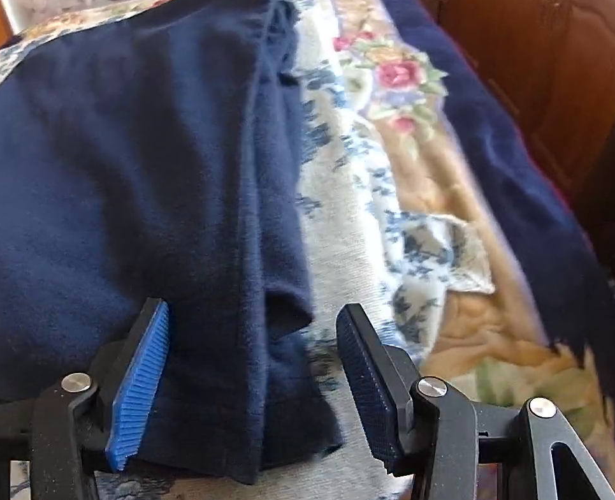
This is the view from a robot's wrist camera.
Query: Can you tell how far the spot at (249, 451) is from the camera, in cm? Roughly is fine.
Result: 10cm
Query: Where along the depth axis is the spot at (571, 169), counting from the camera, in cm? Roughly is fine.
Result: 102cm
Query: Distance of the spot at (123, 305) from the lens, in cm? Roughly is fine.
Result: 12cm
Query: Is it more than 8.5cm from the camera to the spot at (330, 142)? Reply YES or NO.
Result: YES
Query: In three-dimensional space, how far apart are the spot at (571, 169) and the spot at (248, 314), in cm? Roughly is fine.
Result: 127cm
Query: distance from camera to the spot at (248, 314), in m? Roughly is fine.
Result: 0.11m
